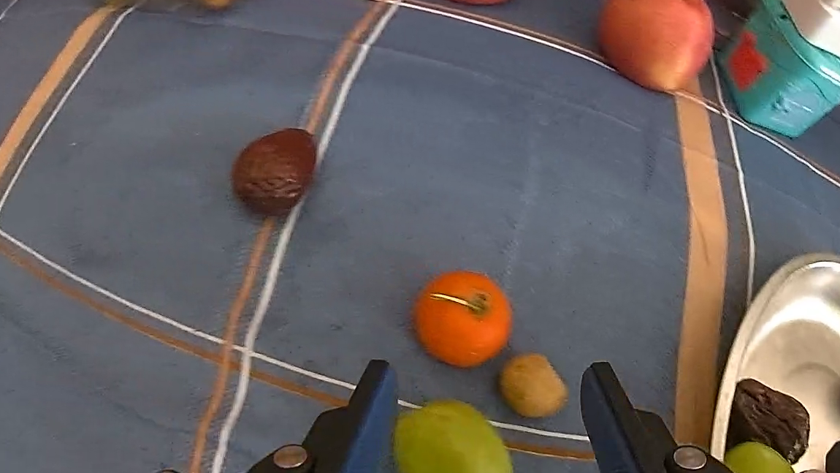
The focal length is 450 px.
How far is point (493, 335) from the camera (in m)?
0.158
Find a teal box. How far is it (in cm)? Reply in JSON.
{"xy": [781, 82], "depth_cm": 23.7}
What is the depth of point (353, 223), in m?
0.187
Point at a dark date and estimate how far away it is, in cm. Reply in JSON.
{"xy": [273, 171], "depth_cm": 16.3}
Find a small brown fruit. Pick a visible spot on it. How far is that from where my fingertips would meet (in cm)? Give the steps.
Where the fingertips would meet: at (483, 367), depth: about 13.1 cm
Small brown fruit: at (534, 385), depth: about 15.8 cm
Ahead = object depth - fingertip depth = 15.8 - 13.1 = 2.7 cm
Right of the fingertips: about 1.9 cm
Down from the fingertips: about 1.4 cm
Total distance = sqrt(ahead^2 + right^2 + down^2) = sqrt(2.7^2 + 1.9^2 + 1.4^2) = 3.6 cm
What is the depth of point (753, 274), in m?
0.214
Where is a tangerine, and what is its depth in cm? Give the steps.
Position in the image: (463, 317)
Edge pixels: (412, 319), (512, 319)
Span in the image = 512 - 412 = 100 px
True span: about 3.6 cm
Distance from the camera = focal length * true span / span in the image = 450 * 3.6 / 100 = 16.2 cm
